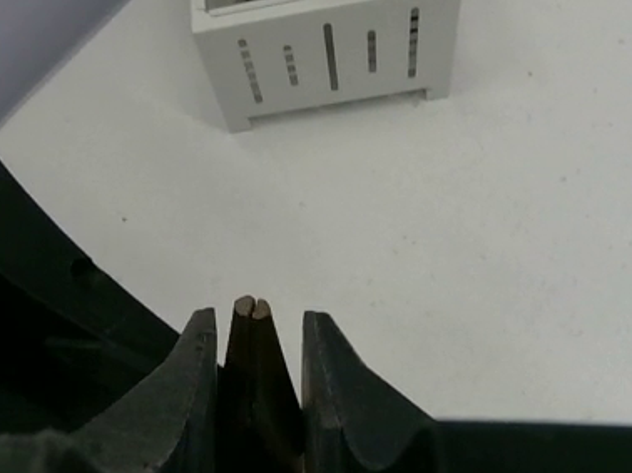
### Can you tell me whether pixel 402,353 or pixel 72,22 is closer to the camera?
pixel 402,353

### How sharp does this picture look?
It is a little soft and grainy, with little fine detail.

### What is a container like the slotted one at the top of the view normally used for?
It is normally used for holding and organising small items.

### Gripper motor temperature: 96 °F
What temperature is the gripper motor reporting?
The gripper motor is reporting 96 °F.

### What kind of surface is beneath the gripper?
It is a plain, pale, flat surface with a few small dark specks.

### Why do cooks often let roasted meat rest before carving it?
Resting helps the meat hold on to its juices when it is cut.

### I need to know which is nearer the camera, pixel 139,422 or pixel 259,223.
pixel 139,422

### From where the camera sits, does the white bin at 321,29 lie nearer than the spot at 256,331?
no

